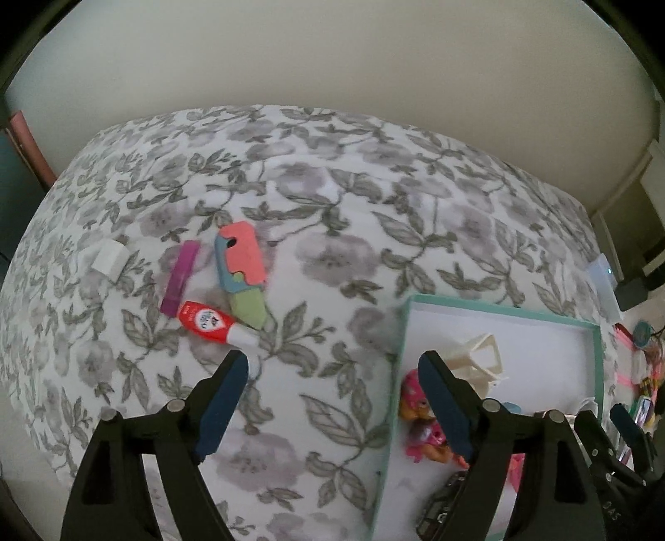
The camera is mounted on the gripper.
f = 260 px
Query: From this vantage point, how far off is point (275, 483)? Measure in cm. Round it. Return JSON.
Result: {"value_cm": 16}
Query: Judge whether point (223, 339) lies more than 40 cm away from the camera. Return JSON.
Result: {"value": false}
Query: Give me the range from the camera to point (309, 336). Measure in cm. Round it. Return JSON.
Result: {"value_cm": 21}
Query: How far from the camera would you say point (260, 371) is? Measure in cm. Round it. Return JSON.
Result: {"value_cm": 20}
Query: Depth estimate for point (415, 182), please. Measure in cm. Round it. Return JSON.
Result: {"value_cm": 29}
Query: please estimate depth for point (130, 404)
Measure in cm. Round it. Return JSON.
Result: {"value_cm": 17}
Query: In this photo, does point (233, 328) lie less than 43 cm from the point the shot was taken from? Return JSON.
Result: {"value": true}
